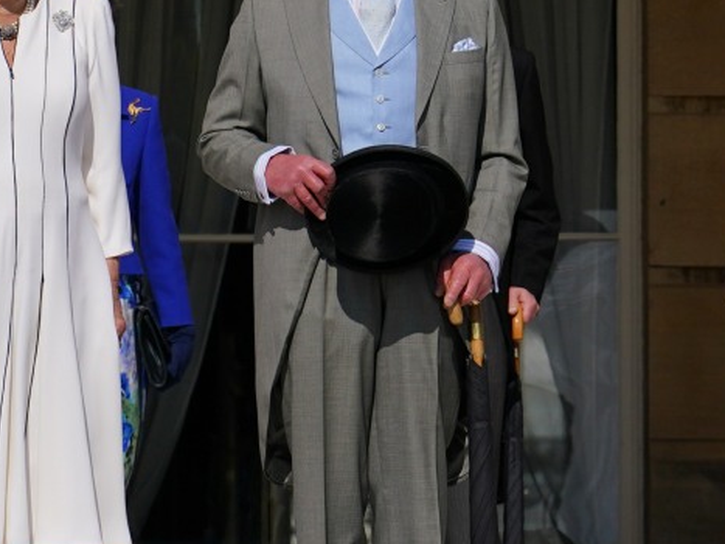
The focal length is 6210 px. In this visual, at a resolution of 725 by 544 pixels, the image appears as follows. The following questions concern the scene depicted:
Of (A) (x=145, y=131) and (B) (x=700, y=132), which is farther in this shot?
(B) (x=700, y=132)

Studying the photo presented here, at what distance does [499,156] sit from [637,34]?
6.76 meters

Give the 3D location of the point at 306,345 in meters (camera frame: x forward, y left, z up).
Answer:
(11.17, 0.10, -0.13)

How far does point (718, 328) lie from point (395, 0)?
650cm

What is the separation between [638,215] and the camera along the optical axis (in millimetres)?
18124

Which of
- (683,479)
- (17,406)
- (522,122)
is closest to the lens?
(17,406)

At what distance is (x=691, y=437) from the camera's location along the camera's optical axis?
58.4 ft

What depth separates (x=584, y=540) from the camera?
59.7 feet

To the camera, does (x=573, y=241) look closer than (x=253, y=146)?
No

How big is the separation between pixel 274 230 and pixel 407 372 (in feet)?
1.33

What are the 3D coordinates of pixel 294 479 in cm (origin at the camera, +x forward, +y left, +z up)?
(1140, 13, -38)

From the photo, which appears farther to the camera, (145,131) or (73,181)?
(145,131)

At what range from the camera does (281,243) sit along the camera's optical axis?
11.3 metres

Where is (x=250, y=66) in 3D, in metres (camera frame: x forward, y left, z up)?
(11.51, 0.21, 0.38)

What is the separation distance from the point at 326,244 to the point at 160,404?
7398mm

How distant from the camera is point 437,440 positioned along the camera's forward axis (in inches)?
440

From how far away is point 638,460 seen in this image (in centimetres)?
1806

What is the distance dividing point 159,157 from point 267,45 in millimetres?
2981

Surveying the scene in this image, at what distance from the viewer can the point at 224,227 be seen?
60.7ft

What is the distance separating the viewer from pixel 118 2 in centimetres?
1803

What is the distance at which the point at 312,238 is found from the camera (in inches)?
441

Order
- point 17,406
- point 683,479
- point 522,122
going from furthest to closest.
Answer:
point 683,479 > point 522,122 > point 17,406

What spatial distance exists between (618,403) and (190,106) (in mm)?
1587
